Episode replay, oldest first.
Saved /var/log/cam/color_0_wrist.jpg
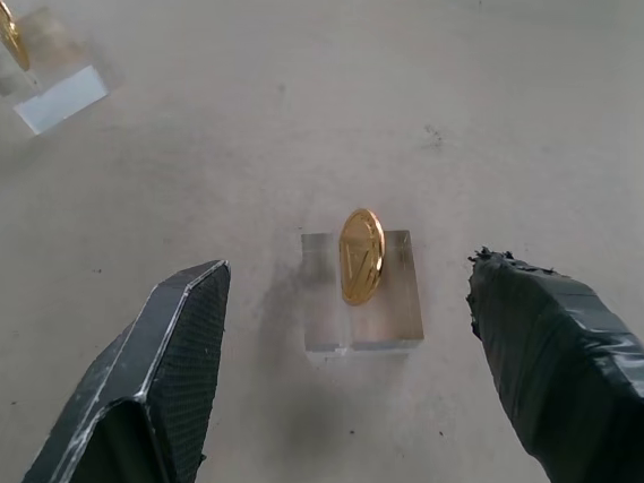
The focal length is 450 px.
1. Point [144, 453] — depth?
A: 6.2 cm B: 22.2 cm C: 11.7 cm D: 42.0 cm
A
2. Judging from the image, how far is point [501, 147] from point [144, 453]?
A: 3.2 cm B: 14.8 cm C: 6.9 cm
B
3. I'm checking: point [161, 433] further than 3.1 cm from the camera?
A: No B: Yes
B
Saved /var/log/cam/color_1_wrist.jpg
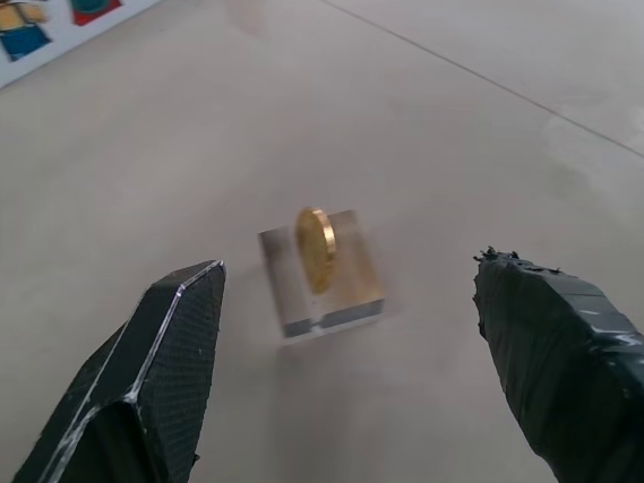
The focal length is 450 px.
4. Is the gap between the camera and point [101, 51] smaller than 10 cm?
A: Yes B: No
B
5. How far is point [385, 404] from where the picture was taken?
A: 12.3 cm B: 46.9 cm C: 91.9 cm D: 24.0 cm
A
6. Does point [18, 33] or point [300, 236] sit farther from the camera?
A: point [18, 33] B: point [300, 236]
A
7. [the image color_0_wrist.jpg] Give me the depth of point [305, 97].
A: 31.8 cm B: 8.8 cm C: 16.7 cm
C
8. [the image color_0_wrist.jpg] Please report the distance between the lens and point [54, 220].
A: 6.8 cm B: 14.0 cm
B
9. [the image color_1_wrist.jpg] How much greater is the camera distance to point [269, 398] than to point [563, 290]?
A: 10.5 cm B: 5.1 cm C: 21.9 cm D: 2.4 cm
B
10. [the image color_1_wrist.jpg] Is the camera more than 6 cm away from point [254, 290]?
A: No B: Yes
B
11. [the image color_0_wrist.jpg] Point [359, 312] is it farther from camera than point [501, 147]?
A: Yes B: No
B
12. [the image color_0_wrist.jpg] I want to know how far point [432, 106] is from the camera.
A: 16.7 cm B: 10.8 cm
A
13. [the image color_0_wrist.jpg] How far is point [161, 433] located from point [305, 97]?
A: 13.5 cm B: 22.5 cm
A
